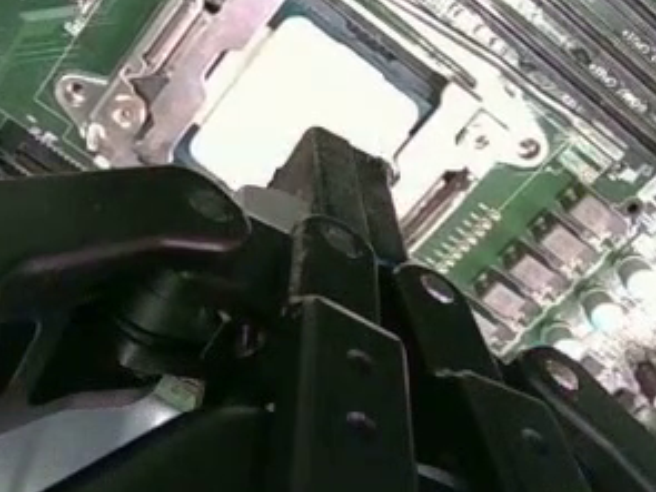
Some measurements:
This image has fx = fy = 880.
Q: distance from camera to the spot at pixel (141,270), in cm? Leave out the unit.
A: 10.2
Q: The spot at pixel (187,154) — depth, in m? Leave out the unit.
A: 0.210
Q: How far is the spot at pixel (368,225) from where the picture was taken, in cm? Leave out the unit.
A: 14.0
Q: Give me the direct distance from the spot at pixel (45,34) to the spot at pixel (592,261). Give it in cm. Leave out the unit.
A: 14.9
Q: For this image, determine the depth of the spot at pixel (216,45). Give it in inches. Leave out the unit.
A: 7.8
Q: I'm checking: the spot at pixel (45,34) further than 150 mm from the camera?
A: Yes.
